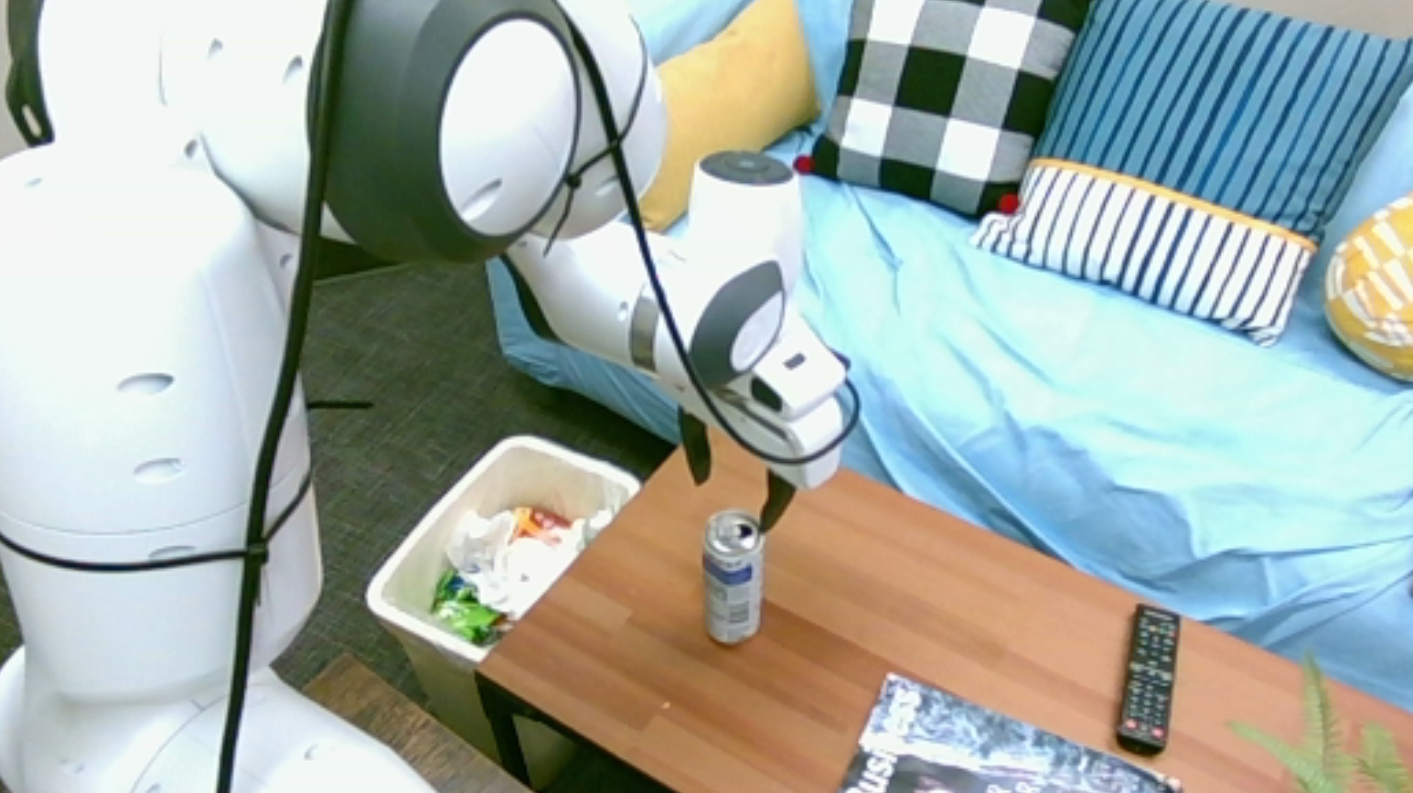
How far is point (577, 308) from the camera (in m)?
0.755
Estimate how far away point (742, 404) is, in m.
0.901
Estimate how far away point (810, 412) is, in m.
0.849
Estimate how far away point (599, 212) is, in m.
0.542
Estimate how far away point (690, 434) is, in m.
0.998
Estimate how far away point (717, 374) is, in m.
0.743
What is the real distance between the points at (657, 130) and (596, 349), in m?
0.259
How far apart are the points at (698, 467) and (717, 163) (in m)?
0.331
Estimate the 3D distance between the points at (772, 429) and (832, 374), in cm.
7.1
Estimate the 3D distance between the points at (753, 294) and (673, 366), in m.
0.072
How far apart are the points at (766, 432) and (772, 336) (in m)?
0.129
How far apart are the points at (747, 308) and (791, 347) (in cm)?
12.8
